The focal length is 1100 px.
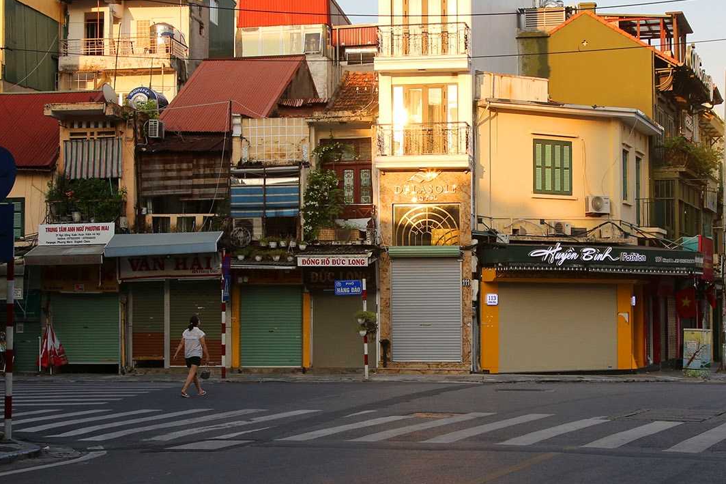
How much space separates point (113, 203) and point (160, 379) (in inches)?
250

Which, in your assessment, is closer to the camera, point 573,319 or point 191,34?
point 573,319

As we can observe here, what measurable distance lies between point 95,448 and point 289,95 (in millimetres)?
25201

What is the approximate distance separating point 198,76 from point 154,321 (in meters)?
9.80

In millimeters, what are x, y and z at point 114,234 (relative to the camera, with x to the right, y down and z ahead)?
(-7893, -249, 35618)

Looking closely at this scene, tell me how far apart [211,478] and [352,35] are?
3897cm

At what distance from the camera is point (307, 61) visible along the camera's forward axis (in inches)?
1662

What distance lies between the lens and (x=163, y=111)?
127 feet

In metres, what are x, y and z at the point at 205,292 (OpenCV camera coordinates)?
(-5.10, 1.63, 36.15)

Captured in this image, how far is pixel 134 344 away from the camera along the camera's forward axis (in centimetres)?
3657

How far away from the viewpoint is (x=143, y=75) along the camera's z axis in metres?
42.7

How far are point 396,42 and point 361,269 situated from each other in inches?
304

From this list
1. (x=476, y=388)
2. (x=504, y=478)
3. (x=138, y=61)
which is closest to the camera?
(x=504, y=478)

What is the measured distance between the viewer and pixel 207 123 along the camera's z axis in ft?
123

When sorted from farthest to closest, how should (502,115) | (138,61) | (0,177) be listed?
(138,61) > (502,115) > (0,177)

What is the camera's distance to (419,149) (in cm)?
3571

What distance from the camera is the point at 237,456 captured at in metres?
13.7

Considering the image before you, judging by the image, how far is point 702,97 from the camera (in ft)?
165

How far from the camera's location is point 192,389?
27.2 meters

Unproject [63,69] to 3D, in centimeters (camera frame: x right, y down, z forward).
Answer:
(-1171, -674, 4379)

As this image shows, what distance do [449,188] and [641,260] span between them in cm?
679
